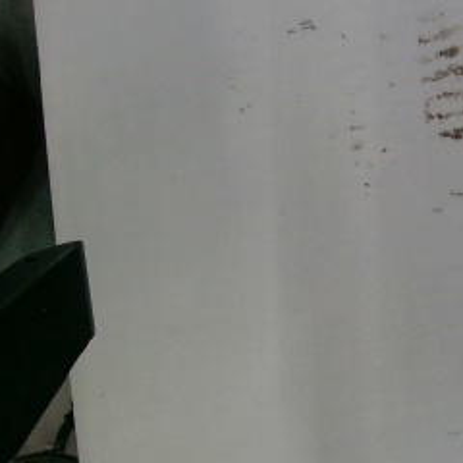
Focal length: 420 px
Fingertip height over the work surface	5 inches
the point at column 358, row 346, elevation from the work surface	0 inches
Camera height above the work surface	10 inches
